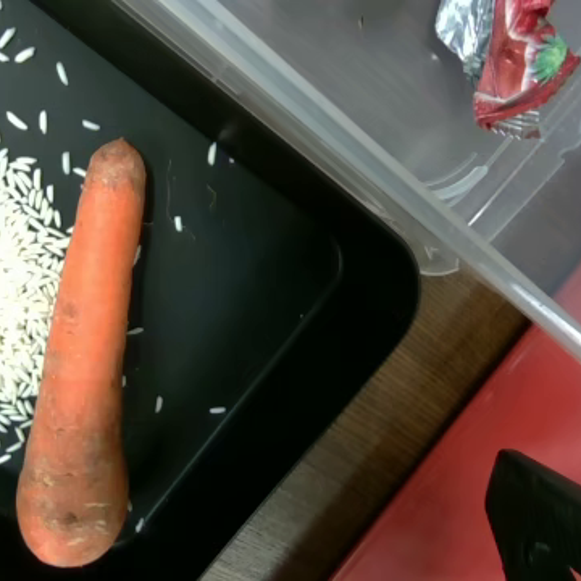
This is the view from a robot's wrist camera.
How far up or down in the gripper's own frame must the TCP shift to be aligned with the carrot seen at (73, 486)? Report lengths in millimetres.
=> Move 60 millimetres down.
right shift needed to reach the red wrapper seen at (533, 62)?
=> Yes.
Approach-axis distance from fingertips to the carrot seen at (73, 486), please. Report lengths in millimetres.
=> Estimated 54 millimetres.
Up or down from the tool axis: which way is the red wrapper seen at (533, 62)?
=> Go up.
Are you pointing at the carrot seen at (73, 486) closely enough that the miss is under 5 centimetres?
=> No.
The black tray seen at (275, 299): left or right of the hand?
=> Easy: right.
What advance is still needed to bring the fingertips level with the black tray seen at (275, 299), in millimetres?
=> Approx. 107 millimetres.
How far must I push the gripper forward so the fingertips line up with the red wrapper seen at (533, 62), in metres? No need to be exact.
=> 0.10 metres.
